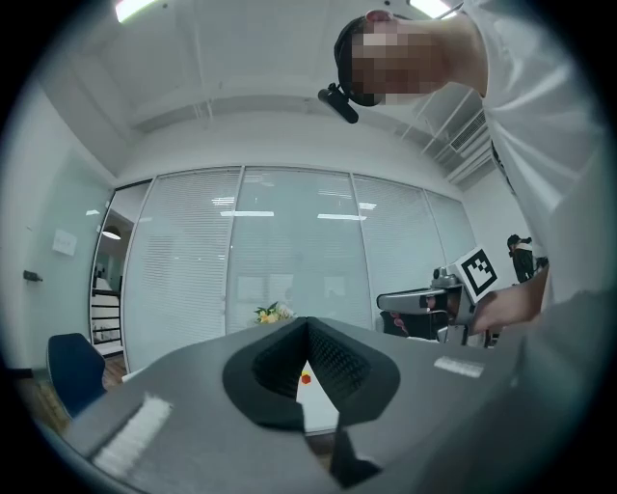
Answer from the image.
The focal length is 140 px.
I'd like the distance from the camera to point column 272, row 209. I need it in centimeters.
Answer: 117.2 cm
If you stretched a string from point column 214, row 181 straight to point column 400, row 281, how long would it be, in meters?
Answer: 1.945 m
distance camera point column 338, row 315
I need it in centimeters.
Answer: 99.3 cm
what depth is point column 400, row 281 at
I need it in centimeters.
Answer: 113.8 cm
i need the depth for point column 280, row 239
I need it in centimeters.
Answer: 110.5 cm
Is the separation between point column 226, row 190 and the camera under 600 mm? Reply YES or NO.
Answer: NO
